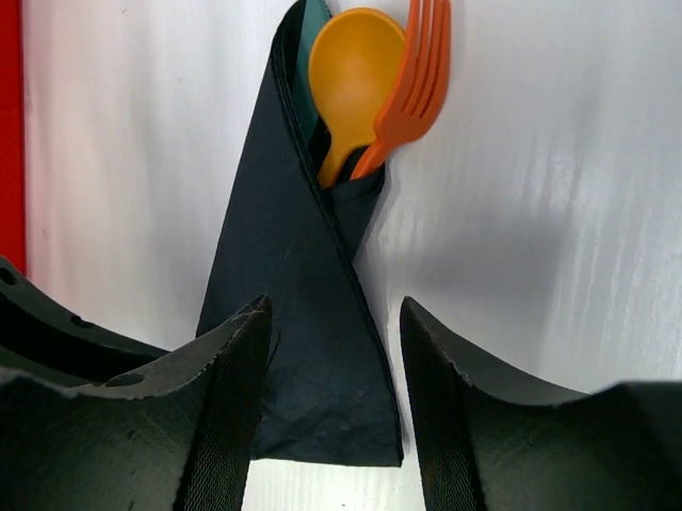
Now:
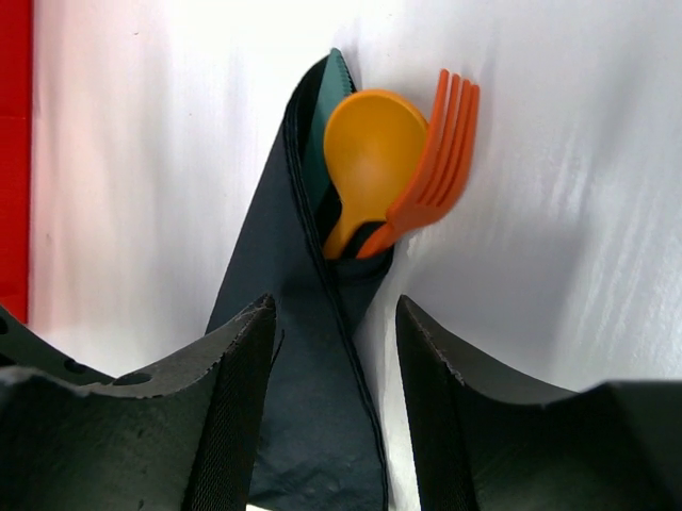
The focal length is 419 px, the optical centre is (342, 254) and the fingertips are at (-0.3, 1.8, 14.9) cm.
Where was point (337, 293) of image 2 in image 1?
[335, 217]
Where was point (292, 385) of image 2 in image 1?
[296, 324]
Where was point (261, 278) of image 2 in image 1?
[259, 214]
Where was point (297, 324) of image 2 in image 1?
[298, 255]
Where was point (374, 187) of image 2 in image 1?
[360, 107]
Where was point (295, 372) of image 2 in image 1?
[299, 308]
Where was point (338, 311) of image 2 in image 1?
[337, 236]
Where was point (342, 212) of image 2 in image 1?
[332, 142]
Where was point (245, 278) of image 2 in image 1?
[244, 217]
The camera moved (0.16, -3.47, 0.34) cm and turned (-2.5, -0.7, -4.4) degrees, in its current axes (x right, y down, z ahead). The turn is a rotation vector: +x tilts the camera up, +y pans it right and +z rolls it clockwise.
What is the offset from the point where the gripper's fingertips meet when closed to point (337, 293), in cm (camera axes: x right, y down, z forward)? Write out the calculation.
In image 1: (335, 217)
Lens distortion: small
With the camera's turn undone = (335, 217) rotated by (2.5, 0.7, 4.4) degrees = (344, 198)
Parallax in y = 198 − 293 = -95 px
Pixels from centre = 198 − 254 = -56 px
Depth = (focal length × move down − pixels from centre × move ahead) / parallax = (419 × (-3.47) − (-56) × 0.34) / (-95) = (-1453.93 − (-19.04)) / (-95) = -1434.89 / (-95) = 15.1 cm
Right of the camera = (x − centre x) × depth / focal length = (337 − 342) × 15.1 / 419 = -0.2 cm
Down from the camera = (y − centre y) × depth / focal length = (293 − 254) × 15.1 / 419 = 1.4 cm
Offset = (right, down, depth) − fingertips = (-0.2, 1.4, 15.1) − (-0.3, 1.8, 14.9) = (0.1, -0.4, 0.2) cm
Between the fingers? yes
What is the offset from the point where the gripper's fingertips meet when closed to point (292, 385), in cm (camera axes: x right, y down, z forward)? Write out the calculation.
In image 1: (296, 324)
Lens distortion: small
With the camera's turn undone = (296, 324) rotated by (2.5, 0.7, 4.4) degrees = (297, 302)
Parallax in y = 302 − 385 = -83 px
Pixels from centre = 302 − 254 = 48 px
Depth = (focal length × move down − pixels from centre × move ahead) / parallax = (419 × (-3.47) − 48 × 0.34) / (-83) = (-1453.93 − 16.32) / (-83) = -1470.25 / (-83) = 17.7 cm
Right of the camera = (x − centre x) × depth / focal length = (292 − 342) × 17.7 / 419 = -2.1 cm
Down from the camera = (y − centre y) × depth / focal length = (385 − 254) × 17.7 / 419 = 5.5 cm
Offset = (right, down, depth) − fingertips = (-2.1, 5.5, 17.7) − (-0.3, 1.8, 14.9) = (-1.8, 3.7, 2.8) cm
Between the fingers? no
